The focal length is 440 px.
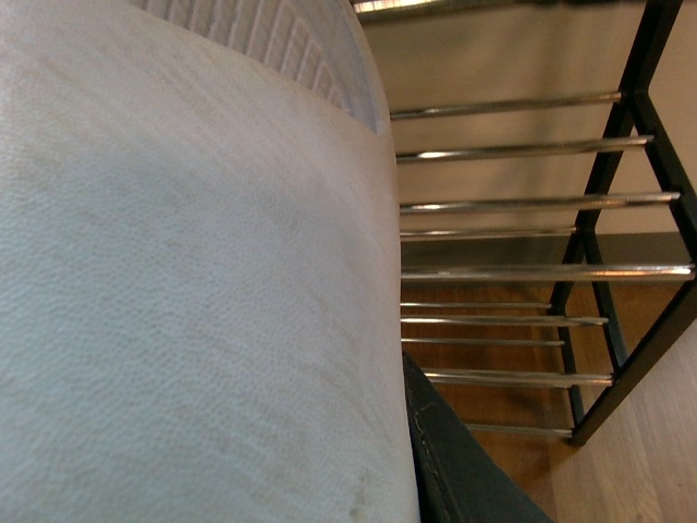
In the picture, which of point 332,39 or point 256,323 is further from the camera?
point 332,39

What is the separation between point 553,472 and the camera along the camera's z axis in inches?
21.72

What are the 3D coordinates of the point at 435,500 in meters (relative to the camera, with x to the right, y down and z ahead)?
(0.012, 0.033, 0.060)

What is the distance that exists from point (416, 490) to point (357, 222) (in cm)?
4.4

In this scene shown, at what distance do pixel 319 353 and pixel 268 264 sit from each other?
0.015 meters

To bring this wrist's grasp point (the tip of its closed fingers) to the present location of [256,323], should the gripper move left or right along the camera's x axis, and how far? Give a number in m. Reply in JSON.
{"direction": "left", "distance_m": 0.021}

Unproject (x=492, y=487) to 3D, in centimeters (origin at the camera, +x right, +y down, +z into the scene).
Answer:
(2.1, 3.2, 6.1)

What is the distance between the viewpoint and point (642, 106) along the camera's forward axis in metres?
0.353

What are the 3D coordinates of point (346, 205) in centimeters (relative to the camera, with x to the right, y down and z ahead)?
(0.0, -1.0, 7.3)

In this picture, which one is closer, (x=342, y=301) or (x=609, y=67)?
(x=342, y=301)

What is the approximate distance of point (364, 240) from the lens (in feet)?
0.243

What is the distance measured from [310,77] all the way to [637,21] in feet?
1.192

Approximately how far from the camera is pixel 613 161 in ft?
1.337

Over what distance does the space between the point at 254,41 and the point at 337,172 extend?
1.22 inches

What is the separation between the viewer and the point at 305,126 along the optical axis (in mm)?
73

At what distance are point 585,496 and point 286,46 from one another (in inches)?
24.88

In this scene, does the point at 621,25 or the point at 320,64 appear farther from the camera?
the point at 621,25

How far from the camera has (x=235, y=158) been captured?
6.3 centimetres

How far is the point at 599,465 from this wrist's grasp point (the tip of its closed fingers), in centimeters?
58.9

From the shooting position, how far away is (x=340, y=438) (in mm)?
64

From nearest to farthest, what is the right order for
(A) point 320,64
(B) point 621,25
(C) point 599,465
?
(A) point 320,64 → (B) point 621,25 → (C) point 599,465

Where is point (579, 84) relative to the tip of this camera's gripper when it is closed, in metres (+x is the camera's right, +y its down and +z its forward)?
(0.192, -0.180, 0.271)

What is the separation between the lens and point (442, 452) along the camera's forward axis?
0.066m

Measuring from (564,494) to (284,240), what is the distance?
0.619 metres

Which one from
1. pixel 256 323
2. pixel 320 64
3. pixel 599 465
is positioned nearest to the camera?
pixel 256 323

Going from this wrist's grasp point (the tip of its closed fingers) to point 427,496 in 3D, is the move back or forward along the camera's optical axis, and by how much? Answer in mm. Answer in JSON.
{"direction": "back", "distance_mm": 39}

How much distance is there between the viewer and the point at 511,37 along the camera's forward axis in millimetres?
343
